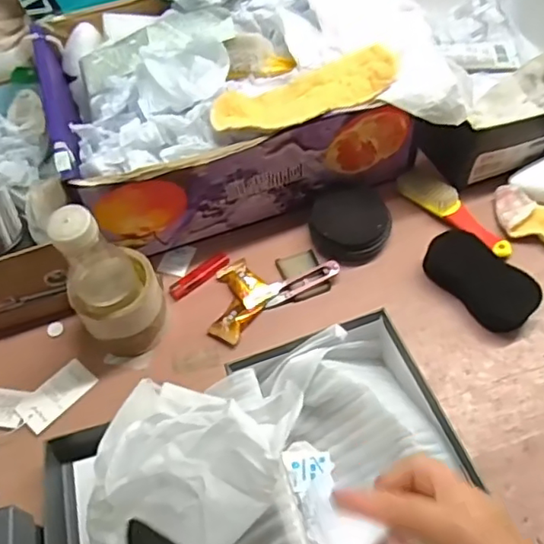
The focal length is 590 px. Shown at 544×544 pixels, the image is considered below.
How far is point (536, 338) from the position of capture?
0.609m

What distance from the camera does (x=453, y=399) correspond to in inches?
22.77

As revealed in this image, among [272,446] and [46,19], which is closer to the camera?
[272,446]

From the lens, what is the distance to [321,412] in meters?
0.530

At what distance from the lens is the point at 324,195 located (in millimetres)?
676

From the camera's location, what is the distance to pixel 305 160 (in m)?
0.656

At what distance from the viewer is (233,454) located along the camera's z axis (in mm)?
427

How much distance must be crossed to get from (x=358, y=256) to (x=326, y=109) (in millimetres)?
170

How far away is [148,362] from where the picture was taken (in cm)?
63.0

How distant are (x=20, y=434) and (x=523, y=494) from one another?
485 millimetres

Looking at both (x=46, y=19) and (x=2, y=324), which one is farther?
(x=46, y=19)

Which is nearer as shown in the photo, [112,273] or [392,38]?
[112,273]

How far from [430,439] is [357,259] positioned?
0.833 ft

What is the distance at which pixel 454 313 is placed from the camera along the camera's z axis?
2.089 ft

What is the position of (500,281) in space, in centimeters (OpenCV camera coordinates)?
(23.9, 1.1, 61.6)

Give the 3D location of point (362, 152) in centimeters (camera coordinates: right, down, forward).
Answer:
(10.4, -13.7, 68.2)

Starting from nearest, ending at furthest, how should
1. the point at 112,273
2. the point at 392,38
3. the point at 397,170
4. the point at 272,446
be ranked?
the point at 272,446 < the point at 112,273 < the point at 392,38 < the point at 397,170

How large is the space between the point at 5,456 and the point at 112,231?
0.839 ft

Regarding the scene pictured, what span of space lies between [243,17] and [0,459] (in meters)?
0.545

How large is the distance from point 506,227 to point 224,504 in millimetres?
449

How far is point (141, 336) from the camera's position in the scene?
0.612 meters

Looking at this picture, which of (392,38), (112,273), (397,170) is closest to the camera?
(112,273)

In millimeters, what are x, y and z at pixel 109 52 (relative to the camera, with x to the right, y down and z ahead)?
(-198, -267, 719)
